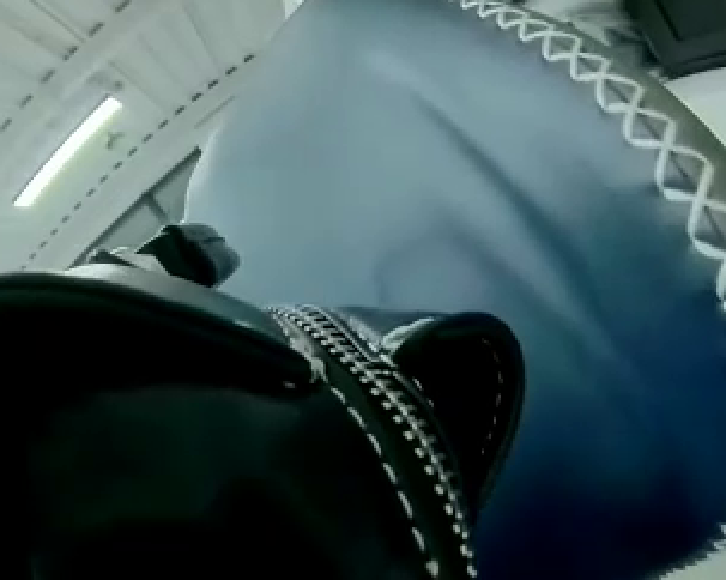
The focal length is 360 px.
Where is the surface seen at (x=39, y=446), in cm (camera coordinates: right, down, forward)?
(-7.2, 3.2, 5.5)

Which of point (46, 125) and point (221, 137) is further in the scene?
point (46, 125)

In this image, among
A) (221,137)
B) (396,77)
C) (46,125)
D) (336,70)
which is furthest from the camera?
(46,125)

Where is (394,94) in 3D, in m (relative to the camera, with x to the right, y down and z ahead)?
(0.014, -0.075, 0.142)

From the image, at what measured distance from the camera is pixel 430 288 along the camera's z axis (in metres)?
0.140

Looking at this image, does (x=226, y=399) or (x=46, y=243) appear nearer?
(x=226, y=399)

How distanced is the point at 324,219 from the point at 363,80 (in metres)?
0.066

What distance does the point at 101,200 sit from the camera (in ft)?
11.984

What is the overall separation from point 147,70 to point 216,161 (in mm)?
3536

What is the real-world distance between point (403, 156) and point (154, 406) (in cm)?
12.3

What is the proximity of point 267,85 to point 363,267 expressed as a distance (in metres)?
0.137

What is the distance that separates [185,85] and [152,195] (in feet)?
4.311

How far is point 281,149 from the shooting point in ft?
0.682

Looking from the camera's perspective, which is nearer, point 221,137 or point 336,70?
point 336,70

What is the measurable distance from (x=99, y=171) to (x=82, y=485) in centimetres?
455.2

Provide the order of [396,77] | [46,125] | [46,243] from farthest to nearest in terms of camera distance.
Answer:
[46,243], [46,125], [396,77]

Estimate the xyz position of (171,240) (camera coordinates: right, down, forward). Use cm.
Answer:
(-7.8, -2.4, 14.2)

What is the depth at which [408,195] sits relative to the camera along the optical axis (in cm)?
14.5

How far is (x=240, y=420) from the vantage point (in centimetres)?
7.0

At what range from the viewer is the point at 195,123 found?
150.29 inches

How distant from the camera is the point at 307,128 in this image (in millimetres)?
189

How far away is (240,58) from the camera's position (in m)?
3.698

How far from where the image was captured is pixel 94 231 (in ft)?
12.173
